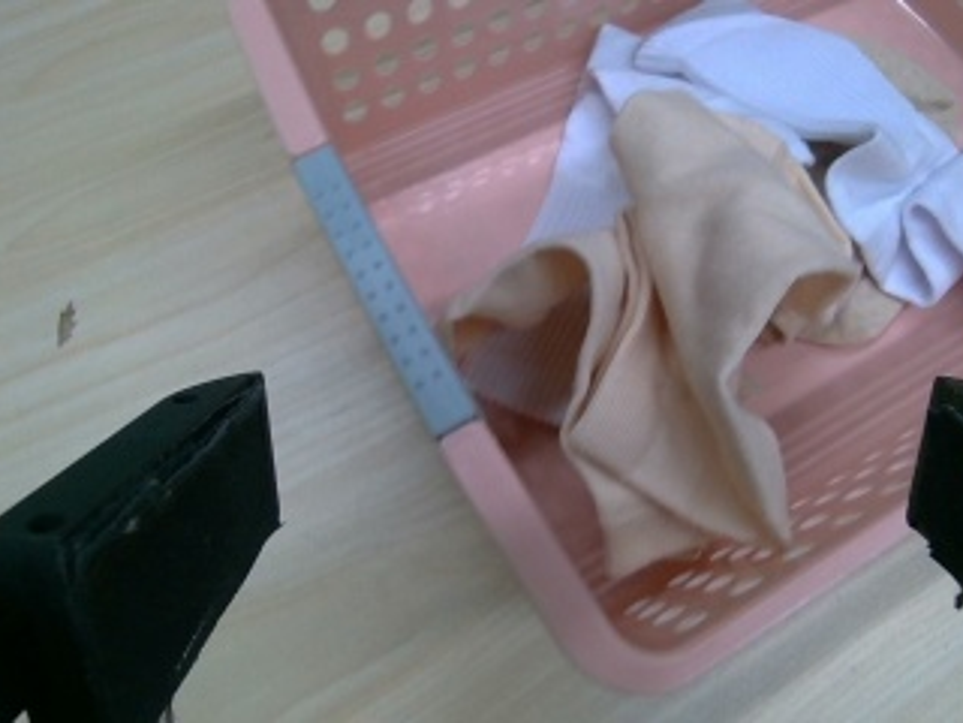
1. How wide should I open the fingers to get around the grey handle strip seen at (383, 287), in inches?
Approx. 0.4 inches
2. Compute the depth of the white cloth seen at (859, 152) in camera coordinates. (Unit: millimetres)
Approx. 221 millimetres
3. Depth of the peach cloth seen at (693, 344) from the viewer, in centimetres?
Approx. 16.1 centimetres
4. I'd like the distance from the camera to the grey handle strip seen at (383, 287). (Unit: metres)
Approx. 0.149 metres
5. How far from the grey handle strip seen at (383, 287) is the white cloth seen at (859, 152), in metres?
Approx. 0.171 metres
